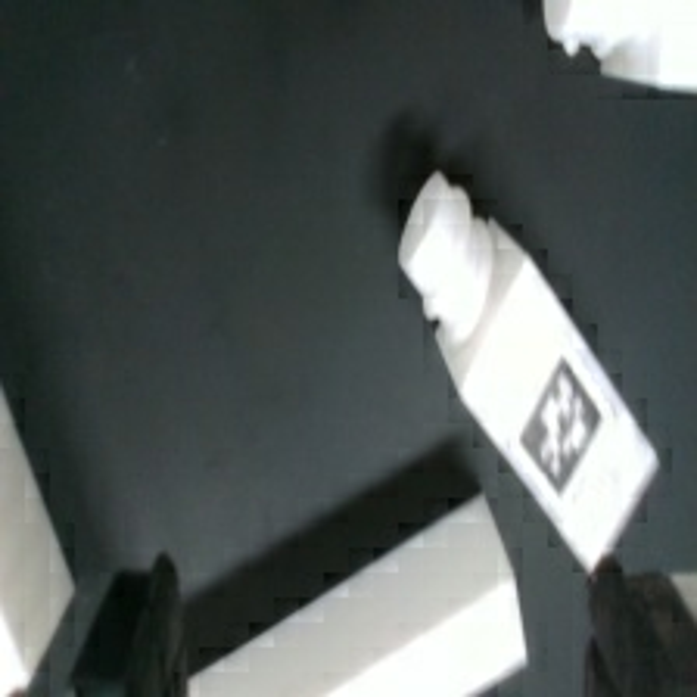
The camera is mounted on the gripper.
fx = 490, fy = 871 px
1. depth of the surface at (73,175)
I need it in meters. Digits only.
0.156
2. distance camera the surface at (266,527)
I need it in meters. Digits only.
0.188
3. Estimate how far from the lens the surface at (241,381) is. I need it in meters. Digits only.
0.176
4. depth from camera for the surface at (231,182)
I need it in meters. Digits only.
0.162
